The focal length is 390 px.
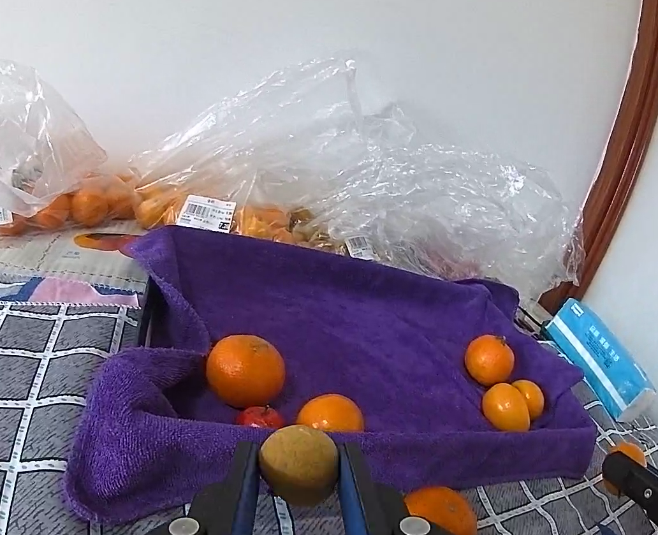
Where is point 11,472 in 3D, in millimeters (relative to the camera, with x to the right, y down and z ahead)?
(-132, 77, 105)

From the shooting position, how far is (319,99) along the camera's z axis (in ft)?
1.246

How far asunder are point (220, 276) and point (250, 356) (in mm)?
122

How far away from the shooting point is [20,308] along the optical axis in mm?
197

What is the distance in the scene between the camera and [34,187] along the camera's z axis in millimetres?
257

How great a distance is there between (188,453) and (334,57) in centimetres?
35.7

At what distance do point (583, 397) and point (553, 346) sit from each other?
86 mm

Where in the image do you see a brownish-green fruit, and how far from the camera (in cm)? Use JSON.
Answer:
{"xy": [299, 463], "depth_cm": 9.7}

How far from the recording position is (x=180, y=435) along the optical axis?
124mm

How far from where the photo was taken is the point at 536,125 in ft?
1.757

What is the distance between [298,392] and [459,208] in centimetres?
27.3

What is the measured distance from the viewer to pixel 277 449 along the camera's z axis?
0.329 ft

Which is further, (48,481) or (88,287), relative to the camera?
(88,287)

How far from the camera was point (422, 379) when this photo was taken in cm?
27.2

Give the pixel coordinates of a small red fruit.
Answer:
(261,417)

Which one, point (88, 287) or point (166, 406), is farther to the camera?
point (88, 287)

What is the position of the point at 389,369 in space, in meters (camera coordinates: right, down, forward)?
(0.044, 0.071, 0.269)

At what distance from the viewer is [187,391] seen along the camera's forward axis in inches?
6.88

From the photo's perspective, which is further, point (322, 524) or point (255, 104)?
point (255, 104)
